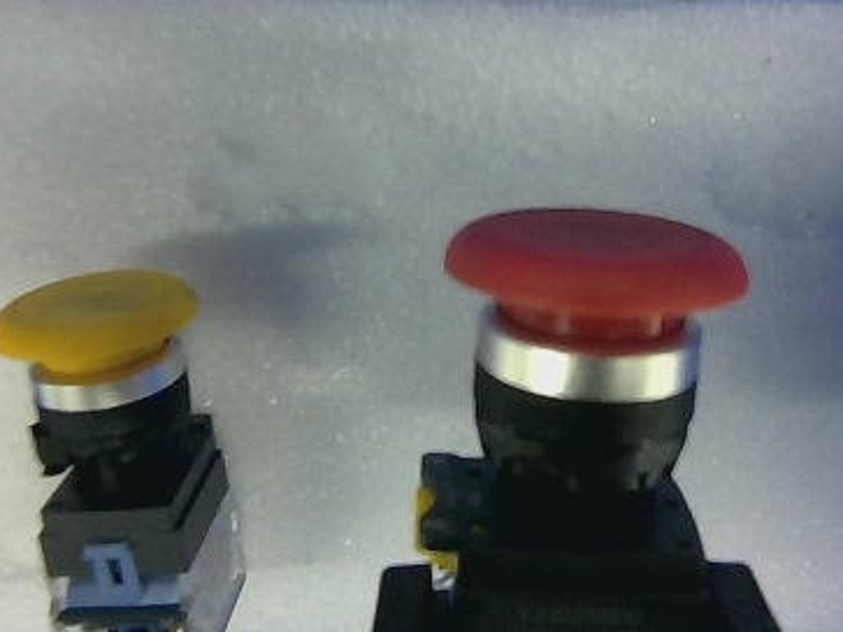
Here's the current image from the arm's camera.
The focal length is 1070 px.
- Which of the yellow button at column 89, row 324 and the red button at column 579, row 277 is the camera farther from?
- the yellow button
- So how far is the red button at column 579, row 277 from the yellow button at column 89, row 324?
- approximately 3.9 inches
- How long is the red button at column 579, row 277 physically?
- approximately 1.6 inches
